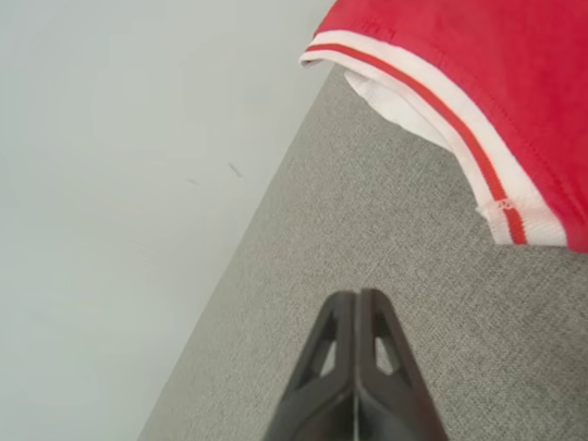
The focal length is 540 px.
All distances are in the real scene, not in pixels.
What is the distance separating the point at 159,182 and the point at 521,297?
45.8 centimetres

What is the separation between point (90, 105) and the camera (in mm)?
530

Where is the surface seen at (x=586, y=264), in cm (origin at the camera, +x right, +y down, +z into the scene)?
(8.5, 1.2, 14.6)

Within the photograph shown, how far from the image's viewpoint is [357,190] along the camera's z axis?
30.5cm

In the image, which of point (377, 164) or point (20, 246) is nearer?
point (377, 164)

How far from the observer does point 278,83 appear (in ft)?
1.786

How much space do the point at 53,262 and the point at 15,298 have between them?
0.191 ft

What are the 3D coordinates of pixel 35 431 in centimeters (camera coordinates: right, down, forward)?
(-31.0, 25.5, 66.5)

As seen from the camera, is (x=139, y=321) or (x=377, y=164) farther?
(x=139, y=321)

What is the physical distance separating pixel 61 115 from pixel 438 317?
1.452ft

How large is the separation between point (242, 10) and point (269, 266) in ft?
0.842

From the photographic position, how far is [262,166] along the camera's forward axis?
0.576m

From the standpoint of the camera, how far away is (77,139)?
541 mm

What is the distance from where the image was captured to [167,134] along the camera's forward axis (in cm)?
55.0

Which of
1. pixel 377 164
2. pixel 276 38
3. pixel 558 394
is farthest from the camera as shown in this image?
pixel 276 38

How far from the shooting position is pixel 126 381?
0.657 m

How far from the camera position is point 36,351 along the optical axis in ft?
2.050
